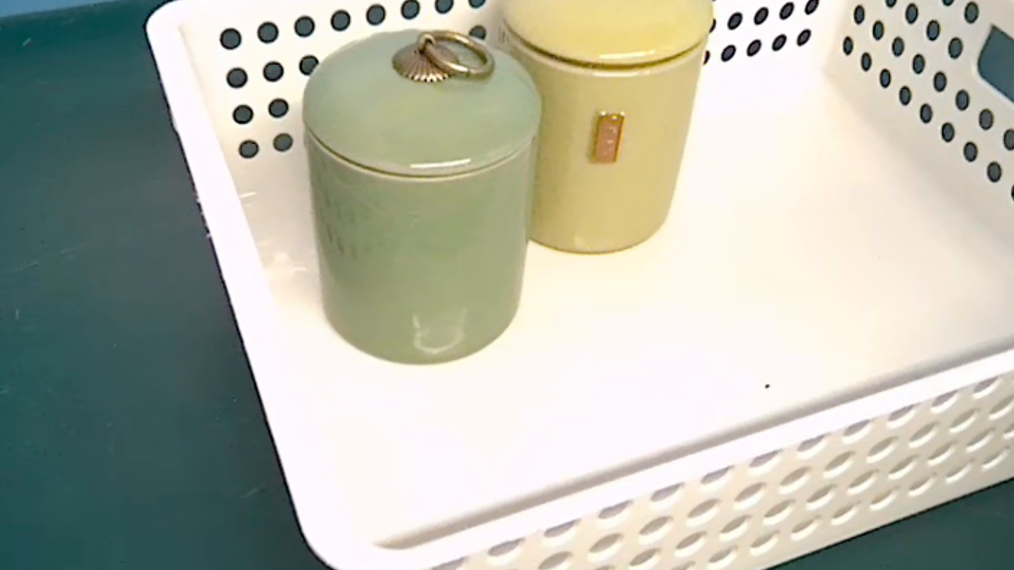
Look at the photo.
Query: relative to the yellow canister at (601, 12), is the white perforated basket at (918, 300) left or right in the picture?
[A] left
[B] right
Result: B
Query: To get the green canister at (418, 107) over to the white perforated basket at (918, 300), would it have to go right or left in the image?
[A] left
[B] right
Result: B
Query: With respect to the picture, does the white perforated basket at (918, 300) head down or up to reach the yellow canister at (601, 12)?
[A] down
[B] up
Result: B
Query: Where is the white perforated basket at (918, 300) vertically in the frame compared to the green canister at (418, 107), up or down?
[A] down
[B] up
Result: A
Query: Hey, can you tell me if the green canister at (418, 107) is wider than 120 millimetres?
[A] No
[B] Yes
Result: A
